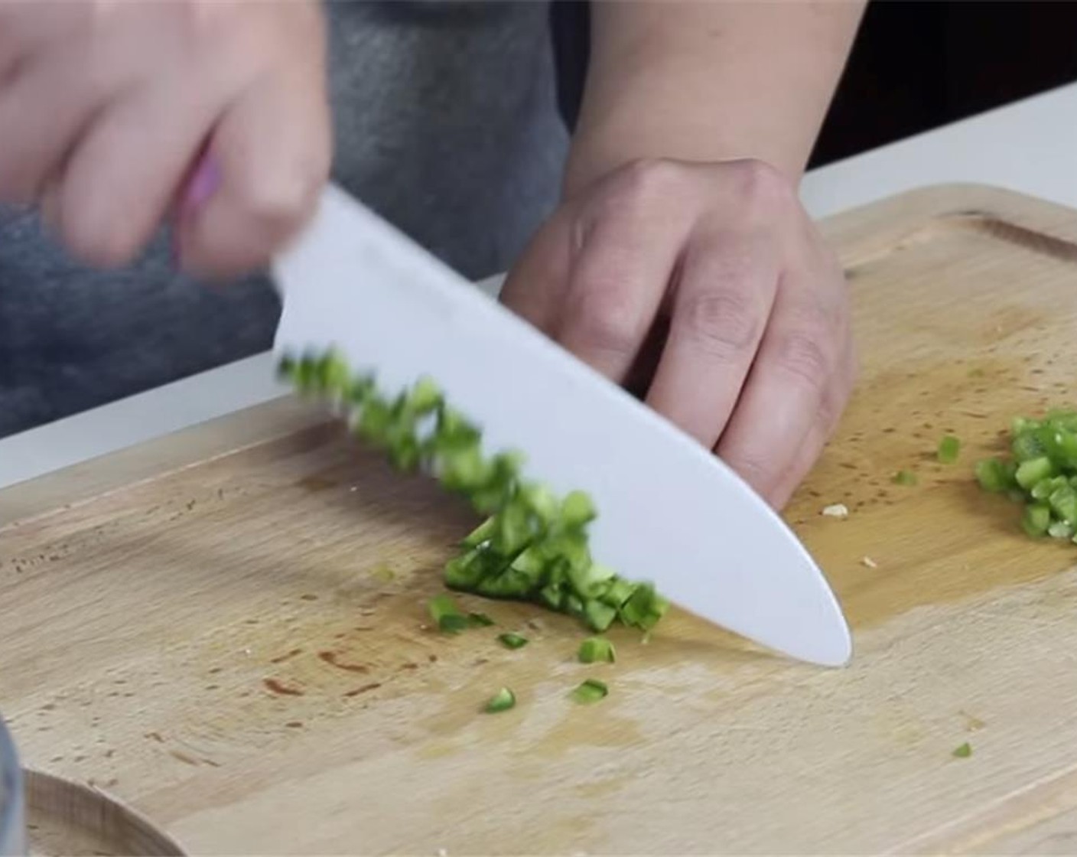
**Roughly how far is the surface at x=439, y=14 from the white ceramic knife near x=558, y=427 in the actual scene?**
Roughly 28.0 centimetres

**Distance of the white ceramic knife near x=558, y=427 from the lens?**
Roughly 70.6 centimetres

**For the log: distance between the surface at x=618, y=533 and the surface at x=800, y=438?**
Roughly 6.1 centimetres

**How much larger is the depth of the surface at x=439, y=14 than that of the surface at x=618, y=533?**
Roughly 24.1 centimetres

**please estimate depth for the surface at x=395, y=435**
Roughly 71.5 centimetres

